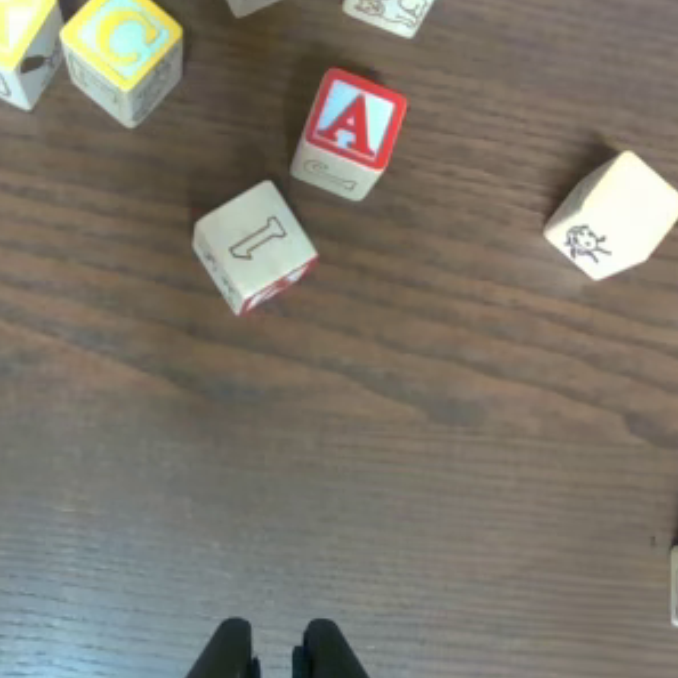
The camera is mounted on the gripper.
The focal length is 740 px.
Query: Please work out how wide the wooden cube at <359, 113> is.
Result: 3 cm.
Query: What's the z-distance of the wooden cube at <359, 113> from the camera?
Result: 25 cm.
